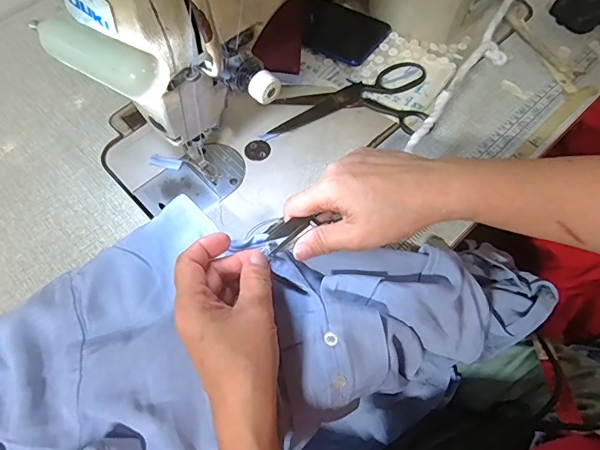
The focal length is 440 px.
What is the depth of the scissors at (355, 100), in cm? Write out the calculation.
Opposite edges: (263, 134), (413, 131)
Actual size across the line of sight ≈ 15.1 cm
Size in pixels = √((413 − 263)² + (134 − 131)²) = 150 px
Distance from the camera = focal length × actual size ÷ size in pixels = 440 × 15.1 ÷ 150 = 44.3 cm
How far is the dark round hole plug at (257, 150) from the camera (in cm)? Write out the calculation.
Opposite edges: (244, 150), (271, 150)
Actual size across the line of sight ≈ 2.6 cm
Size in pixels = 271 − 244 = 27 px
Distance from the camera = focal length × actual size ÷ size in pixels = 440 × 2.6 ÷ 27 = 42.4 cm
